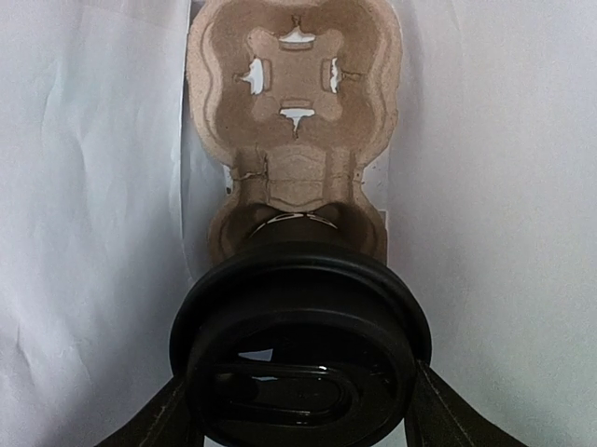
Question: I need the actual distance from point (285, 134) to point (395, 412), not the on-screen one. Reply in plain English.
Answer: Going straight from point (285, 134) to point (395, 412) covers 4.5 in.

Question: quick check: point (285, 134) or point (380, 291) closer to cam? Reply in plain English.
Answer: Between point (285, 134) and point (380, 291), the lens is nearest to point (380, 291).

Question: Let me check the distance from point (175, 413) to point (380, 291). Reply in plain English.
Answer: The distance of point (175, 413) from point (380, 291) is about 2.7 in.

Question: So how far away from us is point (175, 413) in this picture? Reply in plain English.
Answer: The estimated depth of point (175, 413) from the camera is 2.9 in.

Question: Taking depth into account, what's the distance between point (173, 410) and point (338, 366)? Reply in plain English.
Answer: The distance from point (173, 410) to point (338, 366) is 1.8 in.

Question: Give me the depth of point (395, 412). Reply in plain English.
Answer: The camera is separated from point (395, 412) by 3.2 in.

Question: Looking at this photo, what's the depth of point (338, 366)? Reply in plain English.
Answer: The range from the camera to point (338, 366) is 3.0 in.

Question: what is distance of point (173, 410) to the camera
Reply in plain English.
Answer: As far as I can tell, point (173, 410) is 2.8 in from the camera.

